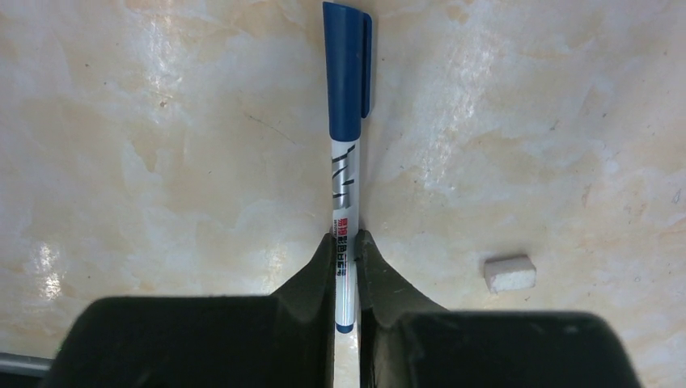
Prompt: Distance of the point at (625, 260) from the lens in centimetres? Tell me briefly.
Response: The camera is separated from the point at (625, 260) by 16.2 centimetres.

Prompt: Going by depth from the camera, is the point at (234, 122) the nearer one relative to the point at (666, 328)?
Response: yes

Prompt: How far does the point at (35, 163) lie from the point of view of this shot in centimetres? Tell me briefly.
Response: Along the camera's viewing axis, the point at (35, 163) is 13.0 centimetres out.

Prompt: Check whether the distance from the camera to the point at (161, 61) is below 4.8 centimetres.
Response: no

